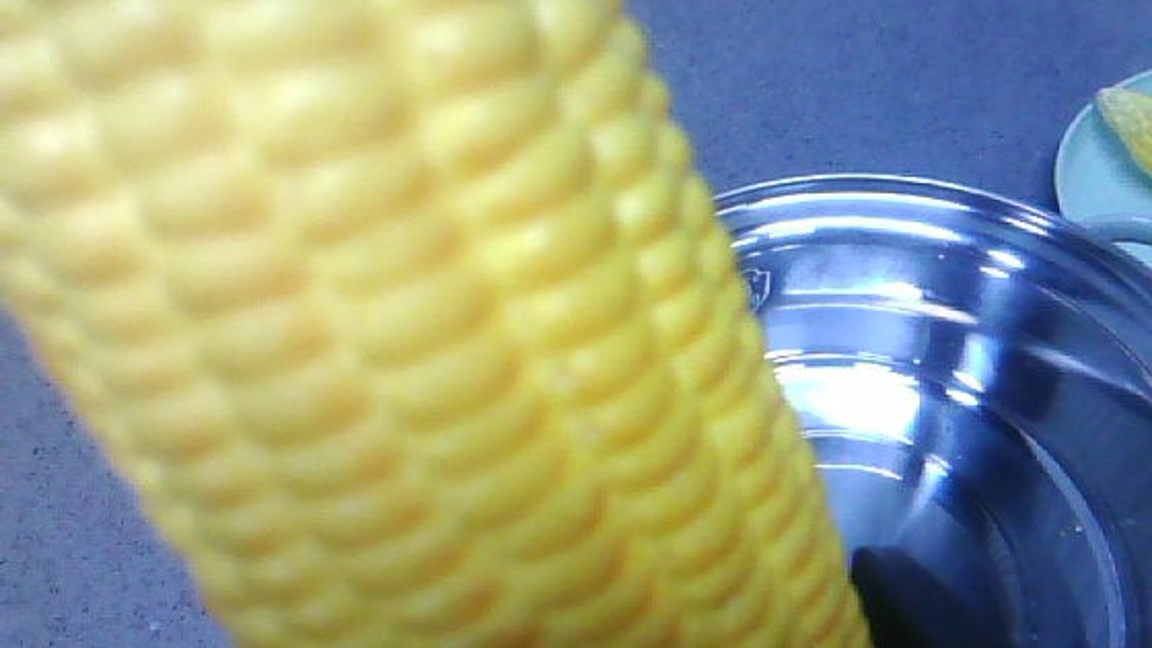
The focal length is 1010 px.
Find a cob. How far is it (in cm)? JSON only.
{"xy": [472, 430], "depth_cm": 6.5}
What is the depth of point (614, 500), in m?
0.071
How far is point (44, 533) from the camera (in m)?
0.484
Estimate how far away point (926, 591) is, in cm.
10.1
